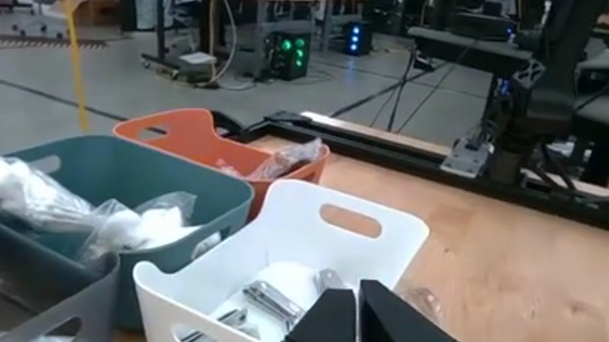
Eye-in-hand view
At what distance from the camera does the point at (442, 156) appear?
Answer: Roughly 729 mm
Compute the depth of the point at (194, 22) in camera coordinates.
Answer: Roughly 4992 mm
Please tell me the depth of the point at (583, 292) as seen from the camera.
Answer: Roughly 457 mm
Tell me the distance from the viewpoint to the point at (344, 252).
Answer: Roughly 411 mm
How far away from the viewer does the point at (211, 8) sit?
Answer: Roughly 4643 mm
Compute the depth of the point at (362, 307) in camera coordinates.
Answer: Roughly 92 mm
